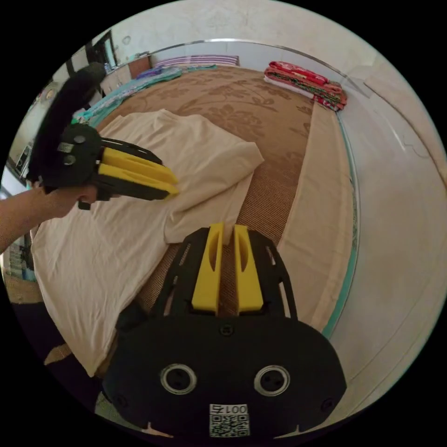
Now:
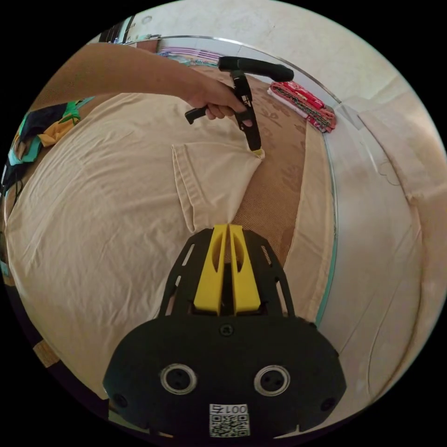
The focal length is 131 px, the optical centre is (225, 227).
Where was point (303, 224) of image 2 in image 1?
[299, 229]
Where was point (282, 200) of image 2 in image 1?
[264, 200]
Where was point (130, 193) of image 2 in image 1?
[110, 216]
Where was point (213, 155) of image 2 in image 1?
[178, 164]
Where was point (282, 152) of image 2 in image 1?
[273, 140]
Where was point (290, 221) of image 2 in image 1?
[275, 227]
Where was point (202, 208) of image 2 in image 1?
[159, 224]
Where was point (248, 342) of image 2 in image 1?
on the gripper
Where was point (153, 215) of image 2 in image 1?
[122, 234]
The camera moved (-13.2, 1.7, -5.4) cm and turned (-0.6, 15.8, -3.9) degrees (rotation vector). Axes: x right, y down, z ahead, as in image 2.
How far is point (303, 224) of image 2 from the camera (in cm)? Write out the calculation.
In image 1: (299, 229)
Lens distortion: too large to triangulate
Depth by eye ≈ 30.4 cm
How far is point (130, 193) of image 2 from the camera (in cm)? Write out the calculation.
In image 1: (110, 216)
Lens distortion: too large to triangulate
Depth by eye ≈ 20.2 cm
